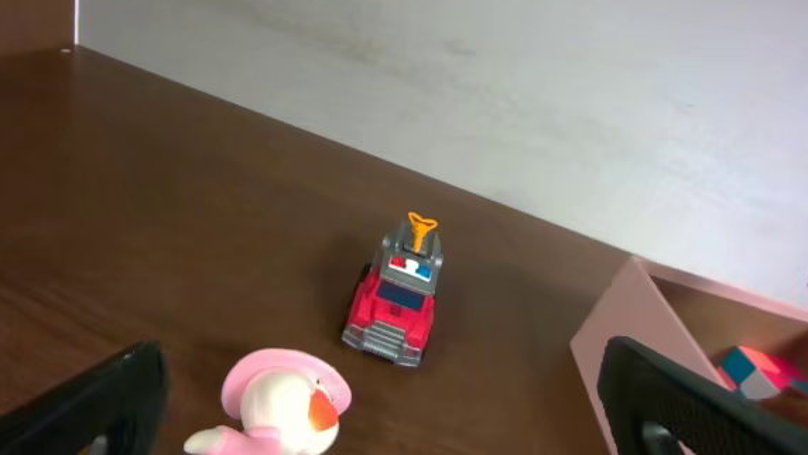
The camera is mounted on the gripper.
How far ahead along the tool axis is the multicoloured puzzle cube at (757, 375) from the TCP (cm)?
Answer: 19.6 cm
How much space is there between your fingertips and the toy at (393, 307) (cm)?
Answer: 22.1 cm
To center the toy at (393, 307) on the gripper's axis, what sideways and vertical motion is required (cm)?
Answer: right by 0.5 cm and down by 13.0 cm
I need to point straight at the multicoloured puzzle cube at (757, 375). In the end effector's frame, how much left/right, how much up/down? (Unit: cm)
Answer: right by 29.8 cm and down by 21.3 cm
